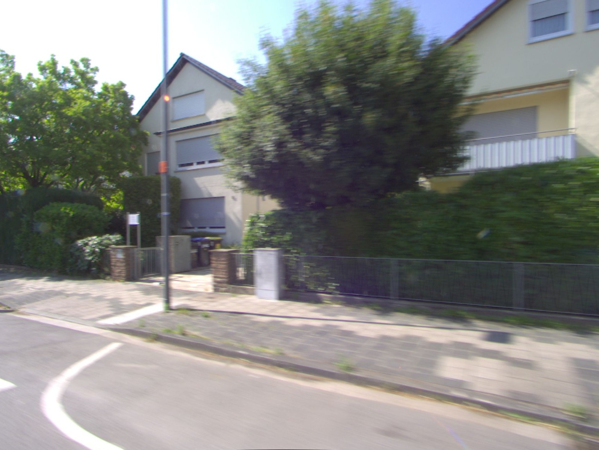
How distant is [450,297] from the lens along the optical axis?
260 inches

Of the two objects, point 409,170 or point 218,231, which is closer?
point 409,170

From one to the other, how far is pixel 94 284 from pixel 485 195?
9908 millimetres

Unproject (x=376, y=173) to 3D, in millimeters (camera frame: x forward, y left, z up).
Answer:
(7198, -1484, 964)

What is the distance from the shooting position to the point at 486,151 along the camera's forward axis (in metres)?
12.3

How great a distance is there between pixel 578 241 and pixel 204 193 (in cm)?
1416

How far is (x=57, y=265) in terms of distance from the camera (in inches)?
495

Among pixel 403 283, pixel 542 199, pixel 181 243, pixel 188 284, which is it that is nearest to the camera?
pixel 542 199

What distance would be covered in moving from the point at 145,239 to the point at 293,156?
11521mm

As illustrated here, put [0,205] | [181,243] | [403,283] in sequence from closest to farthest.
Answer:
[403,283], [181,243], [0,205]

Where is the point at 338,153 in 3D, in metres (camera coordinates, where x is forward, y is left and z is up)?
(7.19, -0.75, 1.33)

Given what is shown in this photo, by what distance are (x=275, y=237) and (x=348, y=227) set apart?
1.75 m

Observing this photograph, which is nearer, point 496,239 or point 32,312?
point 496,239

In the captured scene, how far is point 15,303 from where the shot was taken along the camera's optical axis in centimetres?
814

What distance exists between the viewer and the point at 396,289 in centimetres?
696

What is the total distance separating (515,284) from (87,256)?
11.7 metres

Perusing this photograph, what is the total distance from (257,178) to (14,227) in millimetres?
12235

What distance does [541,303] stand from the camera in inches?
229

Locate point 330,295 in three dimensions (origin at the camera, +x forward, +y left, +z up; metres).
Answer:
(7.37, -0.60, -1.36)

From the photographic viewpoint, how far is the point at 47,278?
1155 cm

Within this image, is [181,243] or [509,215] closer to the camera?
[509,215]

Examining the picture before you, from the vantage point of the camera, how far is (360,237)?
296 inches

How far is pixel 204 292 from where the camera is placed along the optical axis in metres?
8.78
